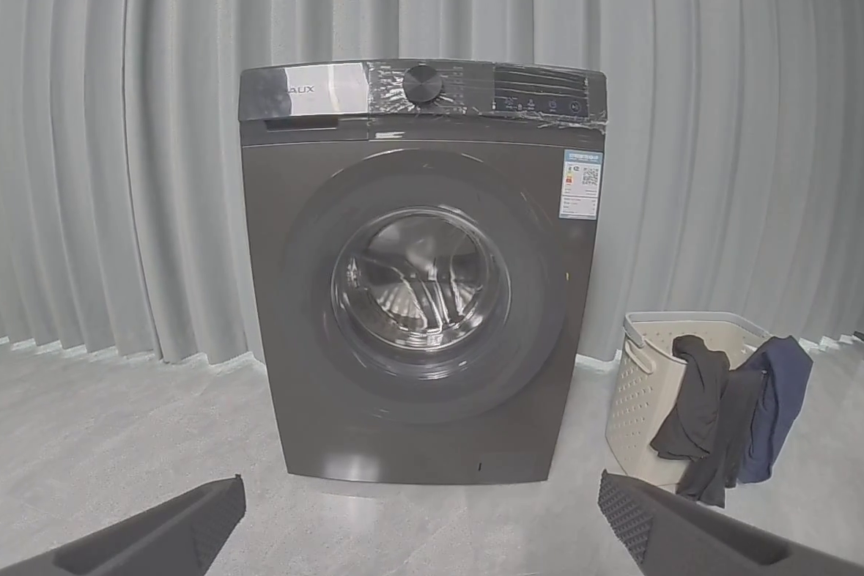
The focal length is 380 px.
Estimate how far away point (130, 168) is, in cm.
100.7
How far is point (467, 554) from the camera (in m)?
0.63
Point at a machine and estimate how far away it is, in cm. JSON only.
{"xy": [426, 202], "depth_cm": 56.5}
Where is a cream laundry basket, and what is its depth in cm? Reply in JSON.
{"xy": [651, 374], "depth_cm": 71.0}
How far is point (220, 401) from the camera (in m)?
1.08
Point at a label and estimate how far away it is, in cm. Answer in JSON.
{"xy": [582, 171], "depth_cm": 56.1}
